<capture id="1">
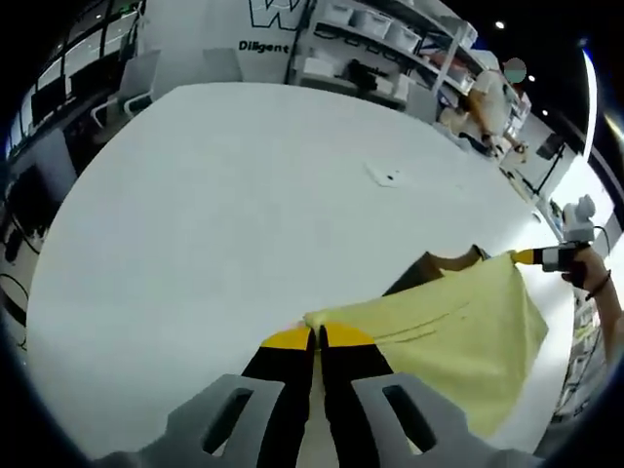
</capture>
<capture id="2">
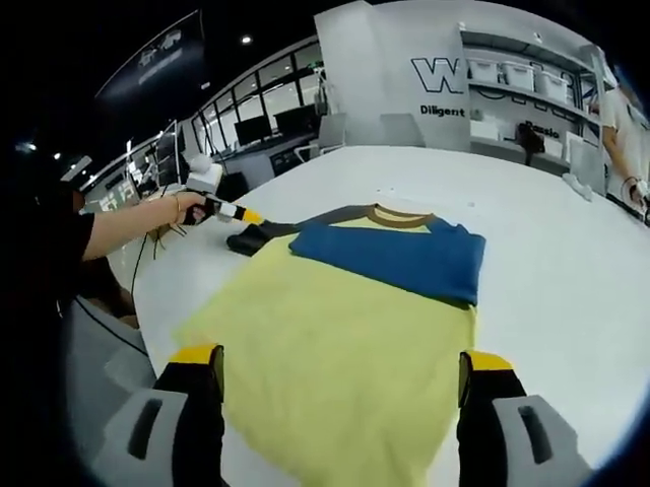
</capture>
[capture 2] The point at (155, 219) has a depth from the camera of 0.281 m.
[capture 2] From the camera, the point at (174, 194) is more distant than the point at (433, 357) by 0.133 m.
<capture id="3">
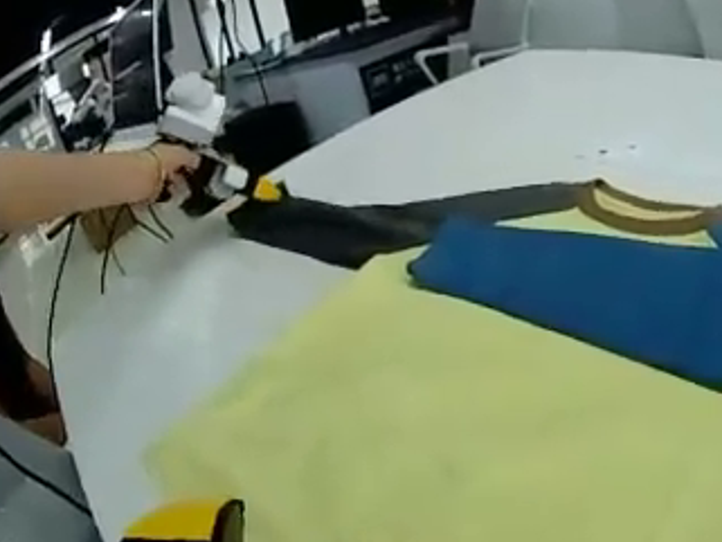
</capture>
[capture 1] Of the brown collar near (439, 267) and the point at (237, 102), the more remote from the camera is the point at (237, 102).
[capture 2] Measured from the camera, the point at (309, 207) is 0.500 m away.
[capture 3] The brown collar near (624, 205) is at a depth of 0.359 m.
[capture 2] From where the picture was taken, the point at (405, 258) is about 0.296 m away.
